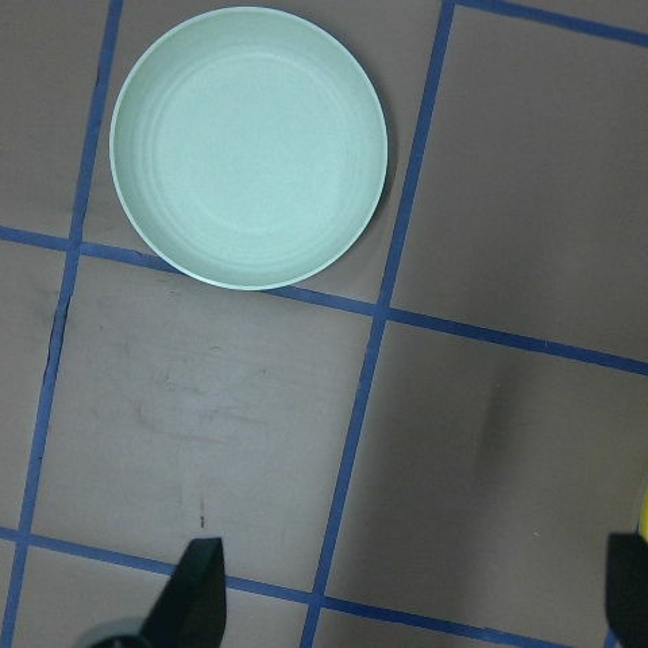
How should I move, left or right, to get my gripper in line with the plate at (249, 147)? Answer: left
How far ahead of the fingertips is the plate at (249, 147), measured along the gripper's pointing direction (millimeters)? Just the number. Answer: 329
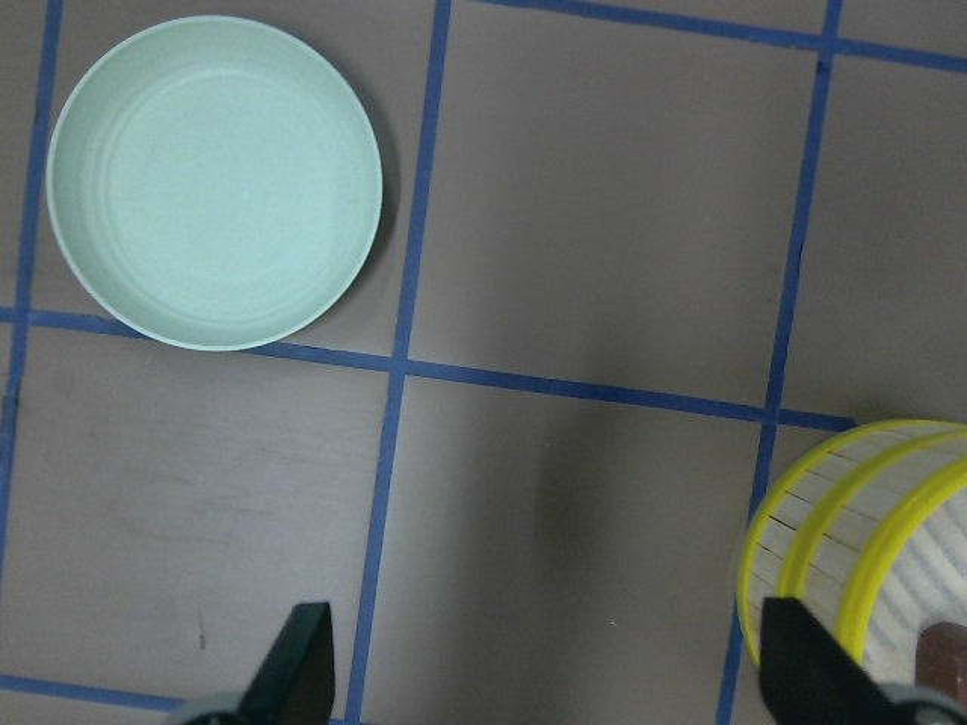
How should I move, left or right, to get my gripper in line with the plate at (210, 182)? Answer: left
How far ahead of the fingertips is the plate at (210, 182), measured along the gripper's pointing direction (millimeters)? Just the number. Answer: 296
